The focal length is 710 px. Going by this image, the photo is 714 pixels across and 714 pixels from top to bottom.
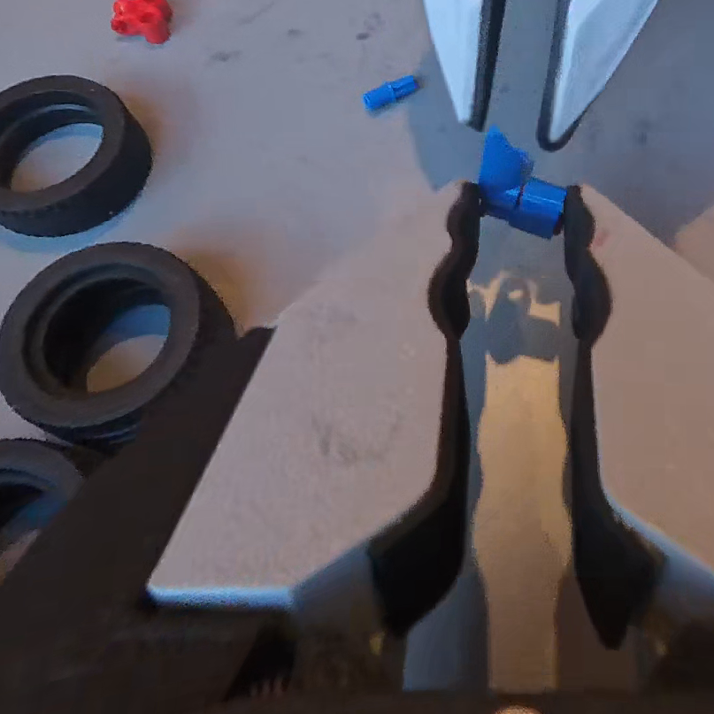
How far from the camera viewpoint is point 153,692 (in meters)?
0.067

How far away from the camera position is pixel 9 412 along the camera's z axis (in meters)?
0.191

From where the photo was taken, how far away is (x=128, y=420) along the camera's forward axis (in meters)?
0.161

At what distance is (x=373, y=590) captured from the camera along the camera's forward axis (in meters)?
0.073

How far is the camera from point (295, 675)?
0.213 feet

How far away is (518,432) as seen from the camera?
0.164 meters

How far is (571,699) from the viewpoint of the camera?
5.4 cm

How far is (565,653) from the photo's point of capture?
5.84 inches
